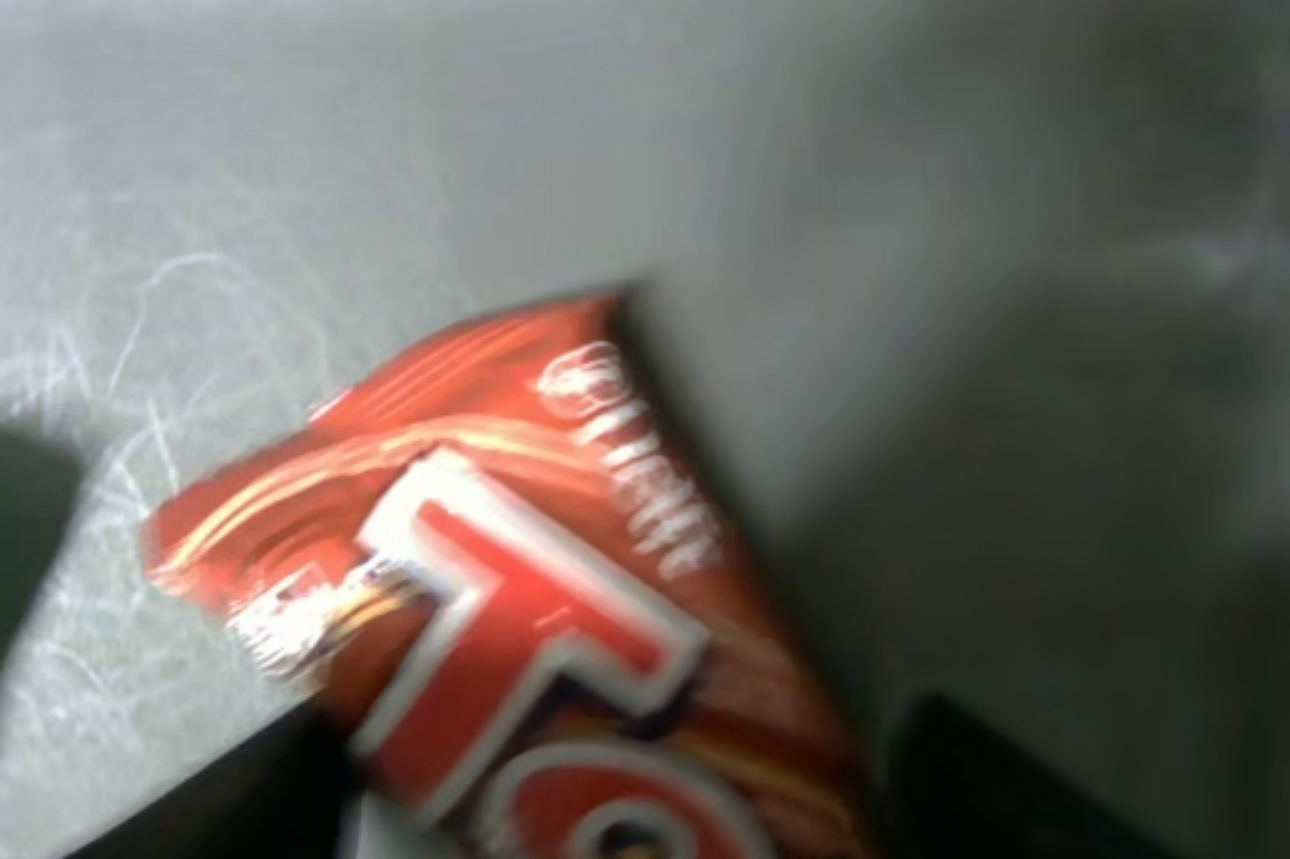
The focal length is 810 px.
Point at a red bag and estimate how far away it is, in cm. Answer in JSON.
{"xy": [541, 623], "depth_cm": 7.9}
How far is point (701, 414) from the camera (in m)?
0.095
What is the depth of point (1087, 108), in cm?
9.5
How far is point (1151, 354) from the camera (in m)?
0.100
